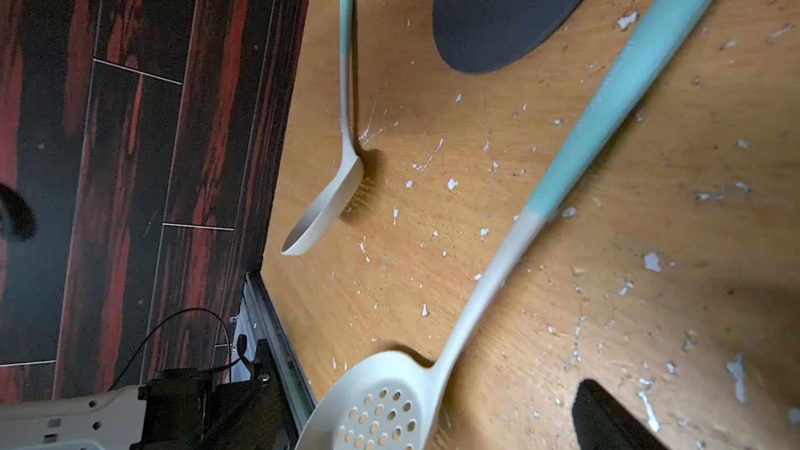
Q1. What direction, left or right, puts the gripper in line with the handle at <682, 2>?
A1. right

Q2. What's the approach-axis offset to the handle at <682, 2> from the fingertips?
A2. approx. 7.2 centimetres

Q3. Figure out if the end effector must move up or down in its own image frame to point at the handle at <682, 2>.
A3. up

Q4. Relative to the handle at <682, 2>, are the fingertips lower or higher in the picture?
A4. lower

